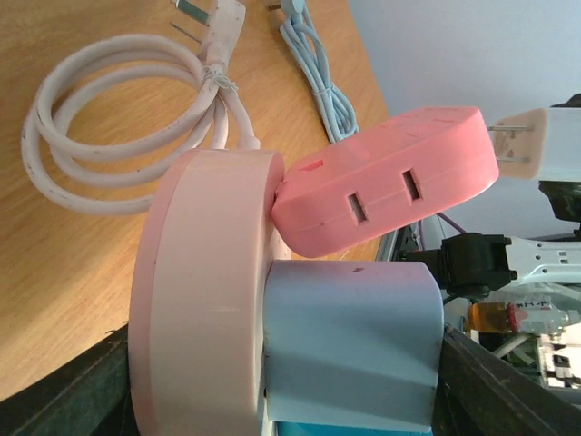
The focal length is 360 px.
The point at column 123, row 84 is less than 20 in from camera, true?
Yes
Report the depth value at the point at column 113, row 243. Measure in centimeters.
About 20.4 cm
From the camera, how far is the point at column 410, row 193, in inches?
About 3.2 in
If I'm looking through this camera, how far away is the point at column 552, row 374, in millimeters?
About 3113 mm
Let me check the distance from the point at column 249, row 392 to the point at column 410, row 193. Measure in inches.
About 2.2 in
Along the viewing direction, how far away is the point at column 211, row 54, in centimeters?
About 16.6 cm
